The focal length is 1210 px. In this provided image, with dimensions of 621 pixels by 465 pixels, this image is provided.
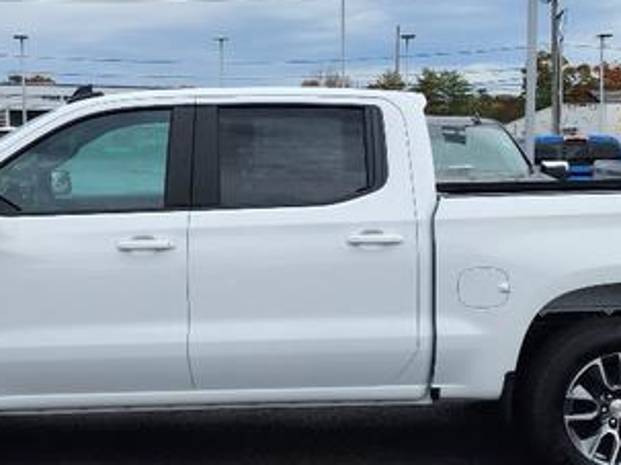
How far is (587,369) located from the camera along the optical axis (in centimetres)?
557

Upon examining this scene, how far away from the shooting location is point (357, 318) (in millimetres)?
5452

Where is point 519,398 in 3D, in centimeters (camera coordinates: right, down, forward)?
(97, 77, 567)

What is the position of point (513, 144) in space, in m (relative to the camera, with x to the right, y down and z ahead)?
(2.00, -0.87, 12.13)

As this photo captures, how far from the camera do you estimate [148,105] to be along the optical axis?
5.57m

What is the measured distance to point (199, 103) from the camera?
18.5 ft

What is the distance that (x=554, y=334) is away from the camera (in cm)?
566

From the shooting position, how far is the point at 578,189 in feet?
18.9

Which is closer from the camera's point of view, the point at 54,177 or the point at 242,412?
the point at 54,177

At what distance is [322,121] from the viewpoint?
5.69 m

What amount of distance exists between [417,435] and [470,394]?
1.34m

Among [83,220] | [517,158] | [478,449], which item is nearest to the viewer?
[83,220]

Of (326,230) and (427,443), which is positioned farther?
(427,443)

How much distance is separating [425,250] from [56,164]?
1718 mm

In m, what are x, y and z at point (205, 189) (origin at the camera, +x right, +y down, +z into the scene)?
(-0.48, -0.20, 5.48)

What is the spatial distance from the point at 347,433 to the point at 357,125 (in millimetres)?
1994

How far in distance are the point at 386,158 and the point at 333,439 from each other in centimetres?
184

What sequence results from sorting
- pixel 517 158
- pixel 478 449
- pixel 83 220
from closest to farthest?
pixel 83 220 < pixel 478 449 < pixel 517 158

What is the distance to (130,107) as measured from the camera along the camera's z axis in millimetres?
5570

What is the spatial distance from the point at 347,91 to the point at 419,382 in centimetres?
142

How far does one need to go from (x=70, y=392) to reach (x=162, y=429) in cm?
156

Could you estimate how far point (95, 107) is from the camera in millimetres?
5537
